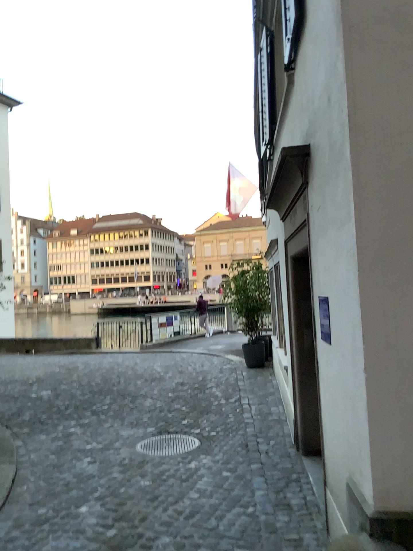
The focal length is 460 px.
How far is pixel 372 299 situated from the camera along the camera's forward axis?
6.49 ft

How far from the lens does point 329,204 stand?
2416mm

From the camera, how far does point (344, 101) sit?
2.02 m

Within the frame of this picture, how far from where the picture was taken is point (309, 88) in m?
2.86

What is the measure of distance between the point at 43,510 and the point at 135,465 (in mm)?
1002

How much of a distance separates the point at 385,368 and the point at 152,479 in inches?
111

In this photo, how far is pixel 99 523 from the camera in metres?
3.35

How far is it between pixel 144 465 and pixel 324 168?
3265 millimetres

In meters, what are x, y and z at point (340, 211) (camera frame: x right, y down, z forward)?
(0.65, -0.28, 2.21)

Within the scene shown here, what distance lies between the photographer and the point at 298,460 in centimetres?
444

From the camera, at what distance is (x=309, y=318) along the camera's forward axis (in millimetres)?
4352

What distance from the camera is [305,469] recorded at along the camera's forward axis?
166 inches

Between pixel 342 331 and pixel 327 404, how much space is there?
1.60 ft

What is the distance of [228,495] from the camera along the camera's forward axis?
147 inches

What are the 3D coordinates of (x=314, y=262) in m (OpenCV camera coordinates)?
(0.71, -0.05, 2.99)

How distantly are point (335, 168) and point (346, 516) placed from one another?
170 centimetres

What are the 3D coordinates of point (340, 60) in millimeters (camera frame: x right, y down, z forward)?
(600, -934, 2045)

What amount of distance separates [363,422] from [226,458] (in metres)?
2.67
